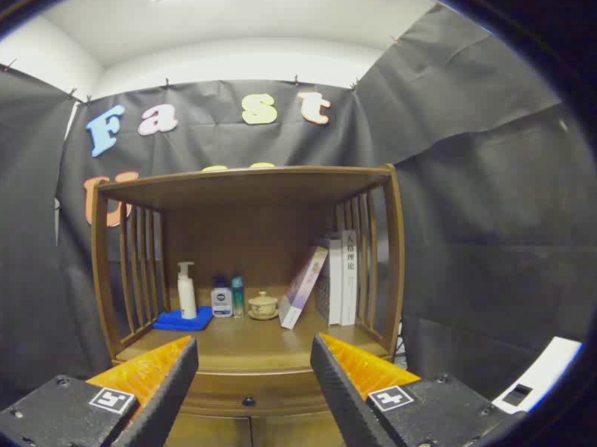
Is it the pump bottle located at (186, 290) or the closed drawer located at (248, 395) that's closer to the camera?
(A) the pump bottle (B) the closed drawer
B
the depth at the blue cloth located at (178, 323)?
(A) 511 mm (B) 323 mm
A
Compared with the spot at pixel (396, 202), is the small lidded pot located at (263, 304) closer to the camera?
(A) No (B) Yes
A
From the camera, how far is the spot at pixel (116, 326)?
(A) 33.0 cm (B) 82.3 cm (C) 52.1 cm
A
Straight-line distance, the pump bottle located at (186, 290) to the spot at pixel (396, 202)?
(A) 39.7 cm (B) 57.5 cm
B
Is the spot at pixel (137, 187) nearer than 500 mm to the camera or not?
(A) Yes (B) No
A
